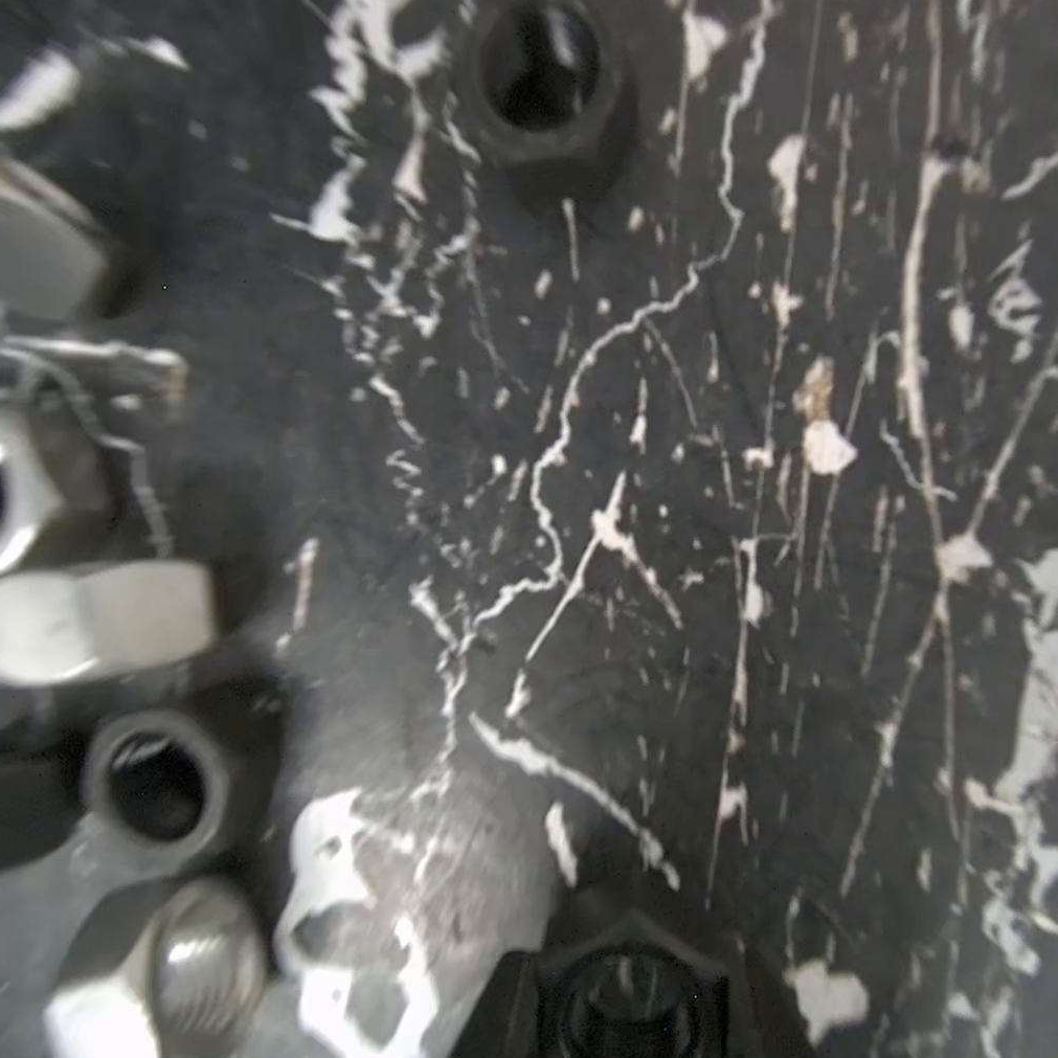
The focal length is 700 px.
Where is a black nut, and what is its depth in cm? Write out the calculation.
Location: (541, 67)
Edge pixels: (456, 91), (635, 91)
Span in the image = 635 - 456 = 179 px
Real span: about 2.2 cm
Distance from the camera = focal length * real span / span in the image = 700 * 2.2 / 179 = 8.6 cm
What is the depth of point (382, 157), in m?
0.10
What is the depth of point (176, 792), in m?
0.10
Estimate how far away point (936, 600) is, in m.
0.10
